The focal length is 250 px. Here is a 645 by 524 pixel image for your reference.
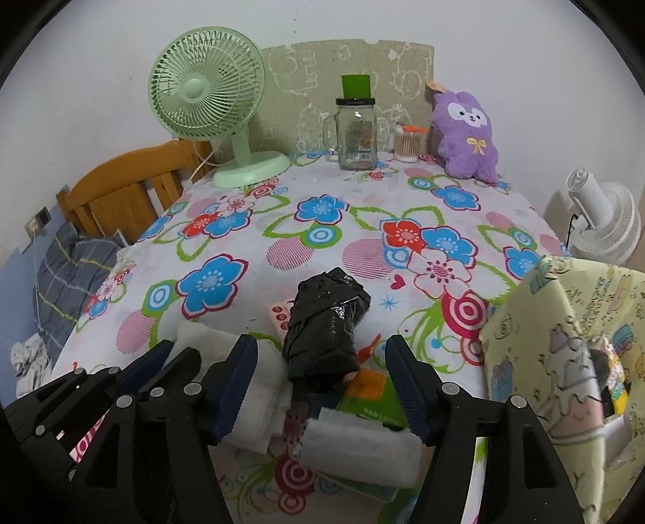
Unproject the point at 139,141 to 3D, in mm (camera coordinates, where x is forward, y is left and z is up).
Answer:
(520, 550, 409)

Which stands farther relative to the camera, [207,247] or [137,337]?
[207,247]

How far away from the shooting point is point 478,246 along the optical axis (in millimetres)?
254

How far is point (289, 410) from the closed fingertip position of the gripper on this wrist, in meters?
0.064

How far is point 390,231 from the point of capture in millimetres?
286

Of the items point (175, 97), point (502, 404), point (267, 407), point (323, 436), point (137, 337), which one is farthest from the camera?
point (175, 97)

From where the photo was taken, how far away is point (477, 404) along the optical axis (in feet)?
0.204

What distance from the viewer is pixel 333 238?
0.936ft

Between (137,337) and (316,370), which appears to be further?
(137,337)

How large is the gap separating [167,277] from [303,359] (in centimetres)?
22.4

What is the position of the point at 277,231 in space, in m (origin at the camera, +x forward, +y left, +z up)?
(0.306, 0.054, 0.056)

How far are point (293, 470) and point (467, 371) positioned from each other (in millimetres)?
142

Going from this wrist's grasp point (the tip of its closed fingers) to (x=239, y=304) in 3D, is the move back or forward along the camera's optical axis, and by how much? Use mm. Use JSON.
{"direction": "forward", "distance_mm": 97}

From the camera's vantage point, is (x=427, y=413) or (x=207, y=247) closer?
(x=427, y=413)

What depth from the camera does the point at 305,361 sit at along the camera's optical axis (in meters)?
0.137

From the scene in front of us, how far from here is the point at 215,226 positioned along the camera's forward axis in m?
0.338

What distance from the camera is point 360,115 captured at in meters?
0.362

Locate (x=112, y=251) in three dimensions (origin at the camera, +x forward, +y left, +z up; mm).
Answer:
(658, 748, 89)

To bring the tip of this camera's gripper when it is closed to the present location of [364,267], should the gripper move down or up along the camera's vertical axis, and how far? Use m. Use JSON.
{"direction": "up", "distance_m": 0.046}

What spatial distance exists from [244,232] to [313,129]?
0.359m

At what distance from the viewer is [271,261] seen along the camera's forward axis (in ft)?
0.873

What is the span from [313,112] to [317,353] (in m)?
0.545

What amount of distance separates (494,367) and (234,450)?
187mm

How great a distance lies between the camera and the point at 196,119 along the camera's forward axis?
1.015ft

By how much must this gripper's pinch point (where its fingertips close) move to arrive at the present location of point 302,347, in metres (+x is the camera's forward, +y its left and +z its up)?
(0.015, 0.012, -0.006)

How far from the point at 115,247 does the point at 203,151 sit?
1.697 ft

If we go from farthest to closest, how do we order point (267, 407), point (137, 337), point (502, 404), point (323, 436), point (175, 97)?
point (175, 97)
point (137, 337)
point (267, 407)
point (323, 436)
point (502, 404)
